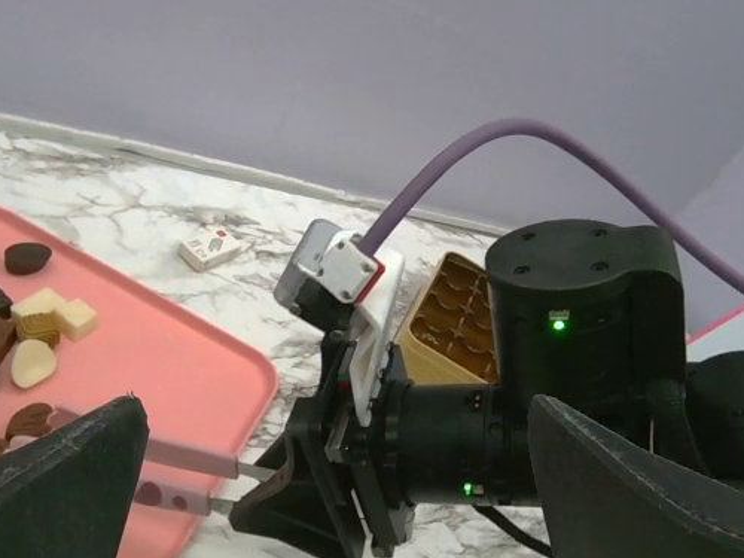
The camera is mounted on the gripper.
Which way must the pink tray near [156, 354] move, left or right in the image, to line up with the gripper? Right
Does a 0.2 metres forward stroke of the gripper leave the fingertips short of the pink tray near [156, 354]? Yes
